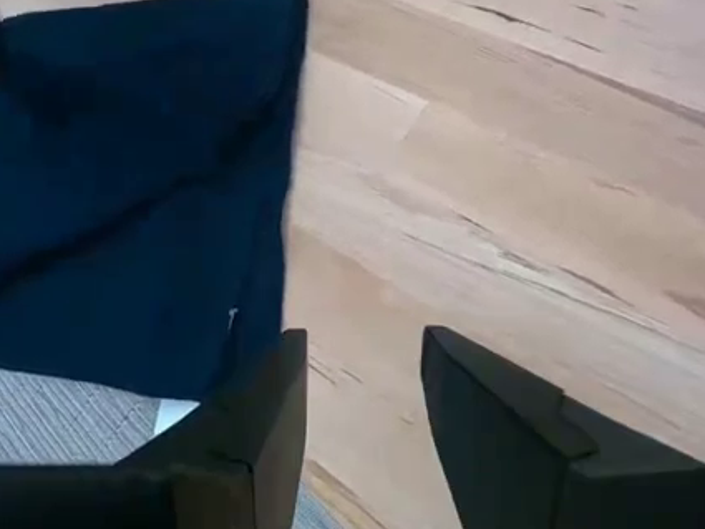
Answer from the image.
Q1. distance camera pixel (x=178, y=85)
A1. Roughly 0.309 metres.

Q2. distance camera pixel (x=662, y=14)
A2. Roughly 0.252 metres.

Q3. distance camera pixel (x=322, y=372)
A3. Roughly 0.254 metres.

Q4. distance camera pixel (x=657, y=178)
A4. Roughly 0.238 metres.

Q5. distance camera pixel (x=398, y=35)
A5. Roughly 0.282 metres.

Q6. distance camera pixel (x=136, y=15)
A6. Roughly 0.329 metres.

